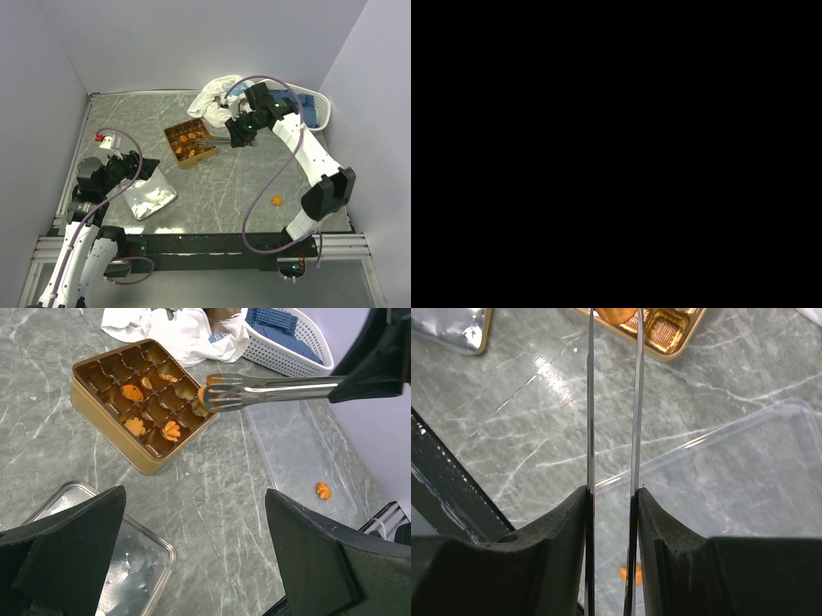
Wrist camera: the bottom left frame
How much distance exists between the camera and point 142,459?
36.4 cm

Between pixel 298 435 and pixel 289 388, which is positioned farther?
pixel 298 435

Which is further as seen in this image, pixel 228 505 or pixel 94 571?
pixel 228 505

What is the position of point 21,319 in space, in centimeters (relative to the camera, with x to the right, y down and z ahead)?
(-30.0, -23.7, 40.8)

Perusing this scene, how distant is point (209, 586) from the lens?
1.218ft

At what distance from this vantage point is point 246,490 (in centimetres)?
48.2

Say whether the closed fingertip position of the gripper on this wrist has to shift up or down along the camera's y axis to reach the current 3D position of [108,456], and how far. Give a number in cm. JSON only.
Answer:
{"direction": "up", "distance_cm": 3.0}

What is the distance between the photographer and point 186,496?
415 mm

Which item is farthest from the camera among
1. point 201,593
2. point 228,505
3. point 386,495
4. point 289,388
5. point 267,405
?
point 386,495

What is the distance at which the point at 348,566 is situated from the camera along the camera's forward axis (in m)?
0.06

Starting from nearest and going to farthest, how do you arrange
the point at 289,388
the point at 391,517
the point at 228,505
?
the point at 289,388 → the point at 228,505 → the point at 391,517

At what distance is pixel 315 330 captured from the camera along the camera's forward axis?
2.586 feet

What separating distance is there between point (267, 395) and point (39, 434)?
31.0 cm

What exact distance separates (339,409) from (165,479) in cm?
65.5

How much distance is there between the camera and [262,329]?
0.70 m

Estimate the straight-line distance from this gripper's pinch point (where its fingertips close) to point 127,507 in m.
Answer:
0.24

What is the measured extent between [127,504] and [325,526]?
0.32m

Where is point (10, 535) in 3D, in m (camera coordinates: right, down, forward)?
(-0.059, 0.022, 0.076)

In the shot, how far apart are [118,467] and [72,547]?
30.2cm

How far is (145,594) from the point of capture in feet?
1.07

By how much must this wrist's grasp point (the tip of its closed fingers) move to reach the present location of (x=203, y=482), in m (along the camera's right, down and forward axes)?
(0.004, 0.015, 0.294)

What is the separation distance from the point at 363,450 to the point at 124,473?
0.73 metres

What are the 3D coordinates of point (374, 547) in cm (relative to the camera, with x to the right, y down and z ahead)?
(4.4, 2.2, 6.4)

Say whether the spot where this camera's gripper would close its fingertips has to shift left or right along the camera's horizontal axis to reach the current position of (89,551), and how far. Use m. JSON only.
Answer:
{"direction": "left", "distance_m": 0.043}

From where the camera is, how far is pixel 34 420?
0.35 m

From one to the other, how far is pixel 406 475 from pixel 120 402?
0.78 m
